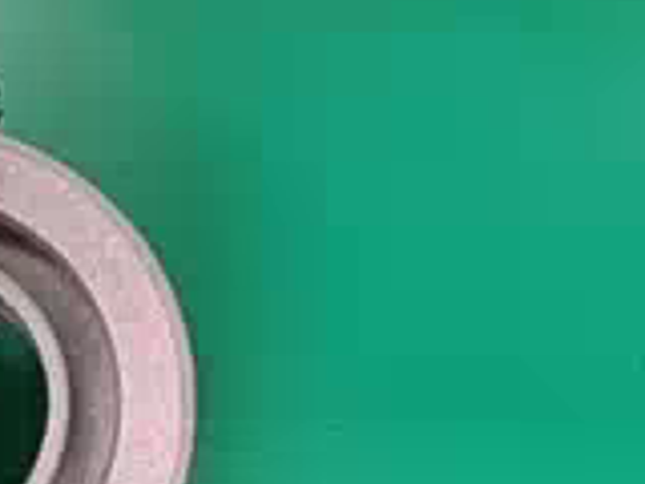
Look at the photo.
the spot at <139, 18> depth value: 9.0 inches
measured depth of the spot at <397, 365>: 9.5 inches
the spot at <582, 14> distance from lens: 10.9 inches
